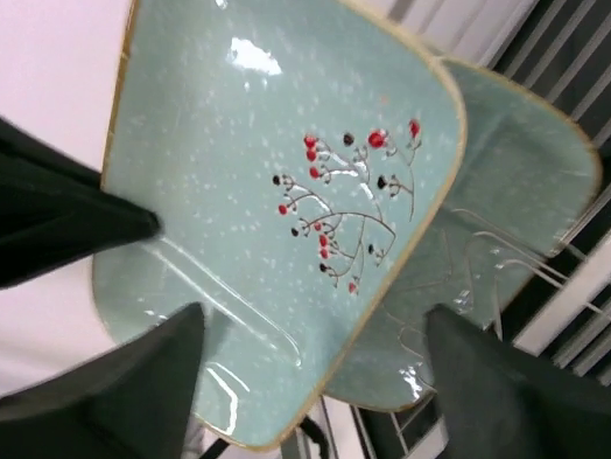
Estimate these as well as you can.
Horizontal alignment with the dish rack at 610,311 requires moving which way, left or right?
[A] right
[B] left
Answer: A
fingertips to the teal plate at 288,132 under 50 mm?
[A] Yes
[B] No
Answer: B
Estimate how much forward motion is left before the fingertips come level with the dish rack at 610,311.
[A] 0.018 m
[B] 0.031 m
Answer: B
